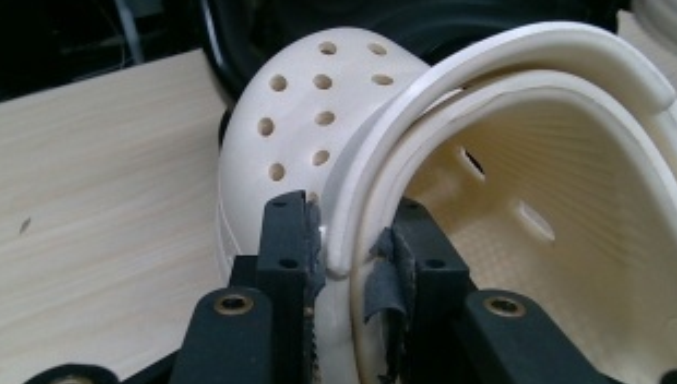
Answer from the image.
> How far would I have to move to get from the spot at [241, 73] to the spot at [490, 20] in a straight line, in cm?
About 15.6 centimeters
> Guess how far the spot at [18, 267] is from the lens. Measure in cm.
About 31.2 centimeters
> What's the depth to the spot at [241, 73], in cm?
About 25.6 centimeters
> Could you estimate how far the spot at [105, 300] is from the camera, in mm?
About 292 millimeters
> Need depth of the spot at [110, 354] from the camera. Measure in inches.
About 10.4 inches
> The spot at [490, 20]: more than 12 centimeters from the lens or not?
Yes
